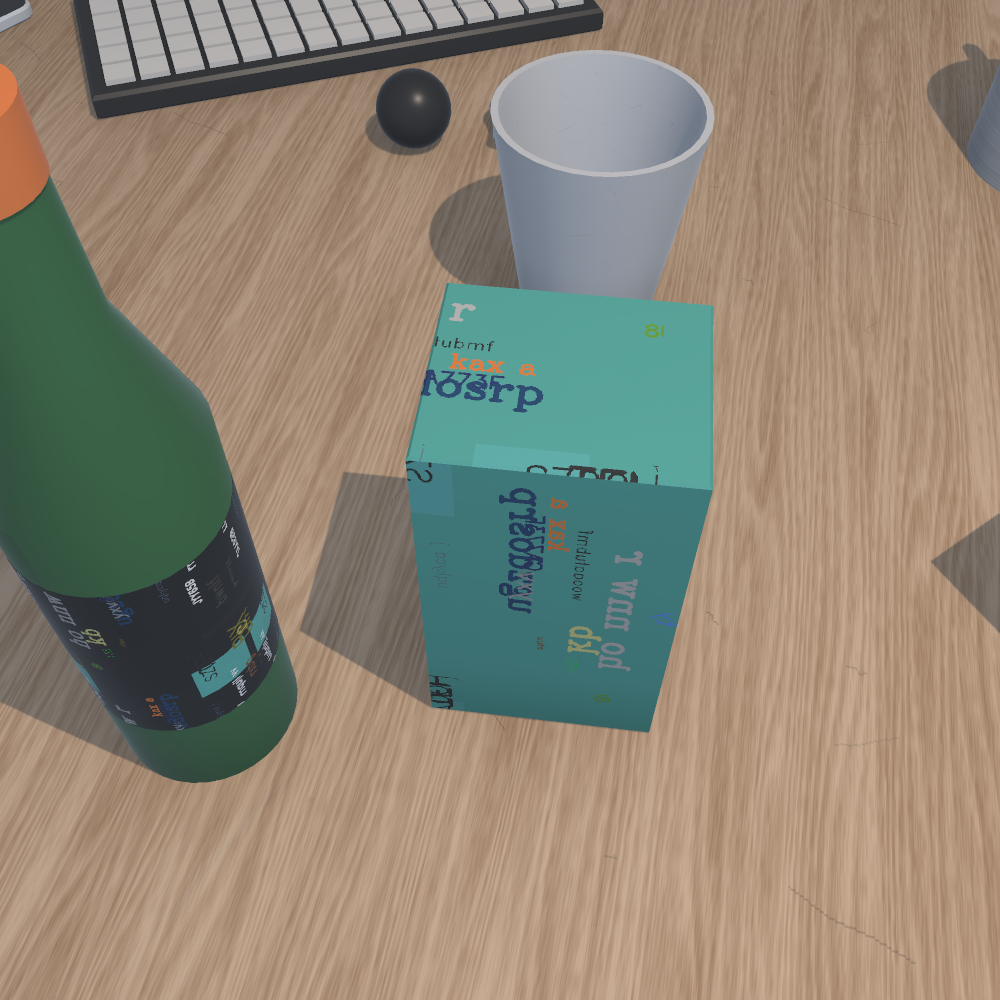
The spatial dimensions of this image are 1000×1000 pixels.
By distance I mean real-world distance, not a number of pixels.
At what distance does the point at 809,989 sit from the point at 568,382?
0.637 ft

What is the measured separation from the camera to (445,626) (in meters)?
0.321

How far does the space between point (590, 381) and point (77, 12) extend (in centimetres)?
51.9

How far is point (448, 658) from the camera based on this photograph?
337 millimetres

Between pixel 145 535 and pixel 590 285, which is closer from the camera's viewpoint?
pixel 145 535

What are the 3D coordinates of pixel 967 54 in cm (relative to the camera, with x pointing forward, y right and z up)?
(62.8, 27.9, 26.6)

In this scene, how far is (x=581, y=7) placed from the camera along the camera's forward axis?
0.633 meters

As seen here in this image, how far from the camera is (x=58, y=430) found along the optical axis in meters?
0.226

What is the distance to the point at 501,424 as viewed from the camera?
26.6 centimetres

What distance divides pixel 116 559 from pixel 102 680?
6.5 centimetres

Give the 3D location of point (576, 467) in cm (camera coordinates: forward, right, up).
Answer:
(25.7, 1.9, 0.8)

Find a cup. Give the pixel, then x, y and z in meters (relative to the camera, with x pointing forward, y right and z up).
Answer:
(597,133), at (0.476, 0.044, 0.166)

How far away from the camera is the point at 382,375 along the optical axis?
18.31 inches

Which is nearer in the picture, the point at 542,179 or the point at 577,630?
the point at 577,630

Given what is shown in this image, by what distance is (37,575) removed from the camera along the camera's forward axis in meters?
0.255

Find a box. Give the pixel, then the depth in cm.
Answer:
[559,499], 26.4 cm

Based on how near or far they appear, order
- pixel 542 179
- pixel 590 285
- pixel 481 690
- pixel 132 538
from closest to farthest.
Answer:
pixel 132 538 < pixel 481 690 < pixel 542 179 < pixel 590 285

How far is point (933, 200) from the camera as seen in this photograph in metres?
0.542

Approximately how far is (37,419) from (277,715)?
0.511ft
